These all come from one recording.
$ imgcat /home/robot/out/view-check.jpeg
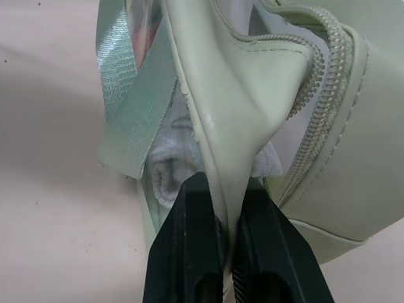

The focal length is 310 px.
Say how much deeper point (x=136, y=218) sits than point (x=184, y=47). 119 millimetres
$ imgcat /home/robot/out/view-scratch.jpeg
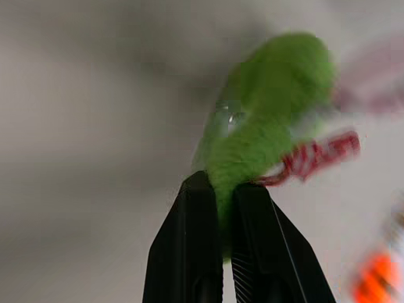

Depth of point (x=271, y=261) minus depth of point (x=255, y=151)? -21 millimetres
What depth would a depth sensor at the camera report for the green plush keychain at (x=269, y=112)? 91 millimetres
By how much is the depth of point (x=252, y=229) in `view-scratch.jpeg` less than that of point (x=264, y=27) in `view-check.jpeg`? 26 millimetres
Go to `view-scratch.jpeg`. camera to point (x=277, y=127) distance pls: 90 millimetres
